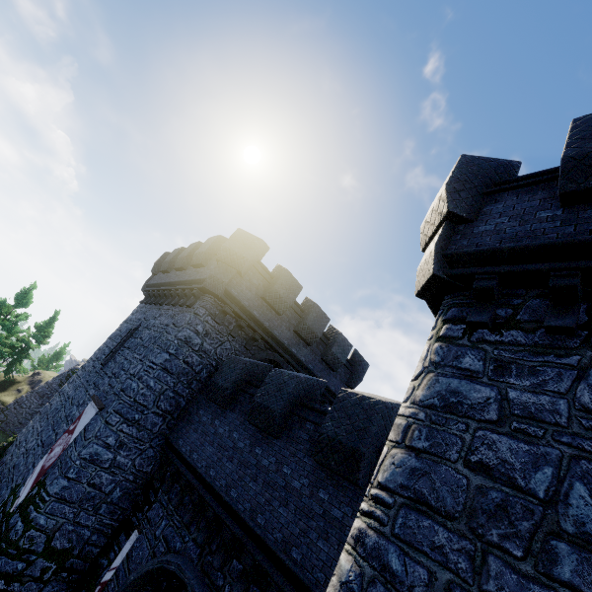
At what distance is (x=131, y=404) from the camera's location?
11671mm

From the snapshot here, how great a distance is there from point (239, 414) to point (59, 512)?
6.50 m

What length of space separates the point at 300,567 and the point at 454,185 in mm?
8265

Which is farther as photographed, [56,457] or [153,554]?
[56,457]

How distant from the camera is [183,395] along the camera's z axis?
1284 centimetres

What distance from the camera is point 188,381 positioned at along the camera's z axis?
42.6 ft

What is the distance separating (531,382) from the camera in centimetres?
402

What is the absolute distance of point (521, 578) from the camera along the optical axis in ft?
9.72

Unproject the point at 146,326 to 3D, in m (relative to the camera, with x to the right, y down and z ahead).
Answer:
(-7.65, 1.56, 16.23)

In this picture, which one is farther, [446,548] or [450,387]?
[450,387]

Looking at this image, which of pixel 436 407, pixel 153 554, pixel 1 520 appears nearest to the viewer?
pixel 436 407

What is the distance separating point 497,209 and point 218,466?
32.3ft

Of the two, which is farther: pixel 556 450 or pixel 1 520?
pixel 1 520

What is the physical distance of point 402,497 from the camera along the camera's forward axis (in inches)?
158

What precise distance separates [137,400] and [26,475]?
5.50 metres

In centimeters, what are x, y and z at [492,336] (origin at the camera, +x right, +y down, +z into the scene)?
(297, 62, 473)

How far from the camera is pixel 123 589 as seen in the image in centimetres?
894

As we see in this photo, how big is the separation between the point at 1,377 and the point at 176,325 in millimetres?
36339

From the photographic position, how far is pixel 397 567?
3.57m

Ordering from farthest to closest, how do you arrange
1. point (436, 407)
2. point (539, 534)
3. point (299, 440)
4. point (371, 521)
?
point (299, 440), point (436, 407), point (371, 521), point (539, 534)

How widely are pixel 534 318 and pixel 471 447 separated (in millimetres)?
2108

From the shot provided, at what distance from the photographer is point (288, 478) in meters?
7.84

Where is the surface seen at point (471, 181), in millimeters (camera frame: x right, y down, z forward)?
(3604, -2358, 6465)
